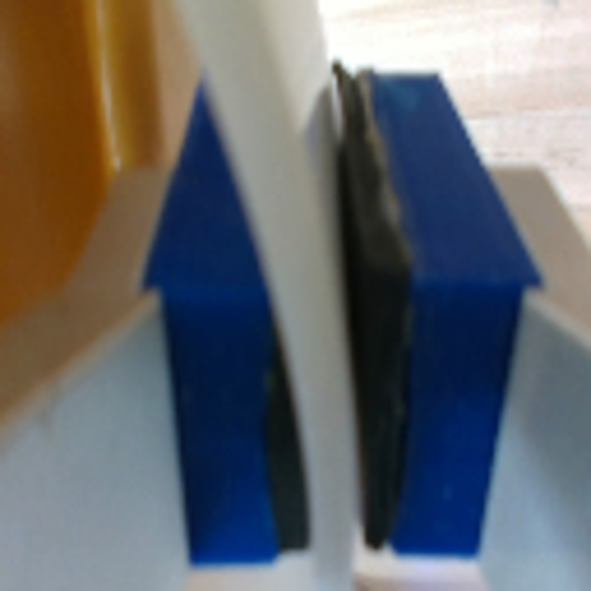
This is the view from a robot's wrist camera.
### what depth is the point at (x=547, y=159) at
Approximately 0.241 metres.

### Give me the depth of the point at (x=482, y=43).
It's 0.225 metres away.

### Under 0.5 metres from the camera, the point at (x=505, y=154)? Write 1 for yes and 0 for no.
1

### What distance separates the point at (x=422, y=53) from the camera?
0.231 metres or so.

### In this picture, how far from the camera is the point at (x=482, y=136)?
Around 0.241 metres.

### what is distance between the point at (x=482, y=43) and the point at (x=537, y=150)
~0.042 metres

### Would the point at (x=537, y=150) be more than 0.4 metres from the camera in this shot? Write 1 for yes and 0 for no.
0

